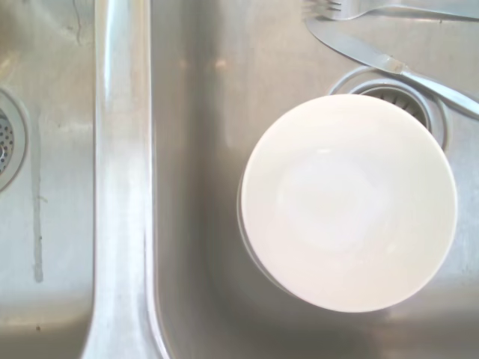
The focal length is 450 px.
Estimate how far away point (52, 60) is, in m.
0.43
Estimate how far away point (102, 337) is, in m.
0.22
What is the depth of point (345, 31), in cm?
43.4
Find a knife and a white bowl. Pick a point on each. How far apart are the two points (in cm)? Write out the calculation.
Knife: pixel (389, 63), depth ≈ 43.4 cm
White bowl: pixel (348, 203), depth ≈ 34.9 cm
Gap in the image plane ≈ 14.3 cm
Depth gap = 43.4 − 34.9 = 8.5 cm
Distance = √(gap in the image plane² + depth gap²) = √(14.3² + 8.5²) = 16.6 cm
